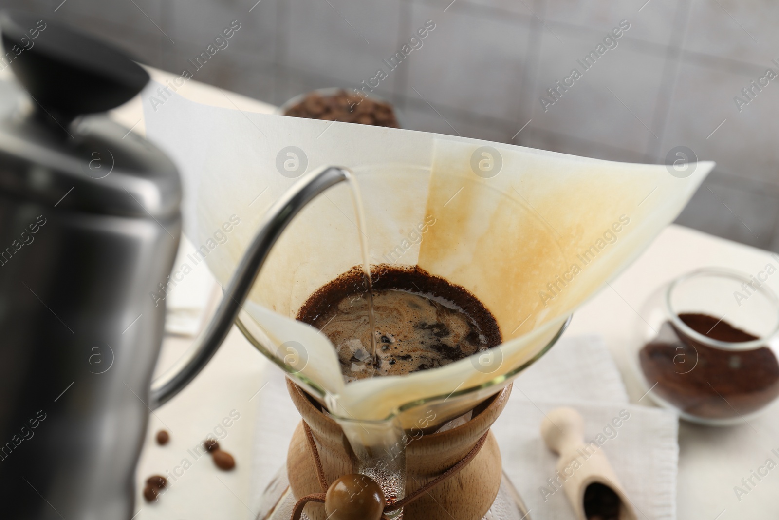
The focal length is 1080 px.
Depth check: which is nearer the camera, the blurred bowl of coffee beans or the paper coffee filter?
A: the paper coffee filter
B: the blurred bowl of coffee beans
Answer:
A
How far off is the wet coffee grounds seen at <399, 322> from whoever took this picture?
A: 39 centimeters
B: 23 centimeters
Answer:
A
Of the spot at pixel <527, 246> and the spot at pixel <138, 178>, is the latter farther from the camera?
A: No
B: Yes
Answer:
A
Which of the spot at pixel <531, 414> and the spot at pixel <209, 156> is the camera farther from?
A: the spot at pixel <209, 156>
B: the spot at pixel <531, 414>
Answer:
B
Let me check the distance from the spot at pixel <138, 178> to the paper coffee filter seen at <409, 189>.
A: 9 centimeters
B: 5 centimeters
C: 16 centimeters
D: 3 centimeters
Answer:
C
